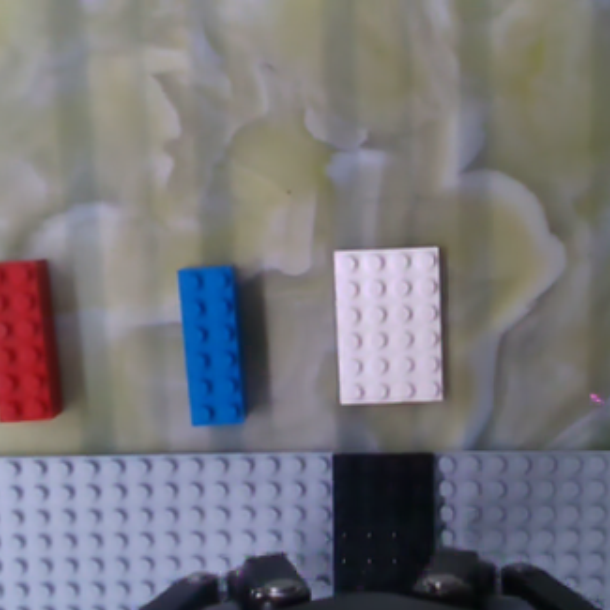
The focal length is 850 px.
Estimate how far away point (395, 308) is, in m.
0.261
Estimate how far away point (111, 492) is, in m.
0.266
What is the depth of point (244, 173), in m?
0.257
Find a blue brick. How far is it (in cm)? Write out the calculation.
Position in the image: (207, 282)
Edges: (205, 269), (220, 424)
Apparent size = sqrt((220 - 205)^2 + (424 - 269)^2) = 156 px
True size ≈ 4.7 cm
Distance = focal length * true size / apparent size = 850 * 4.7 / 156 = 25.6 cm
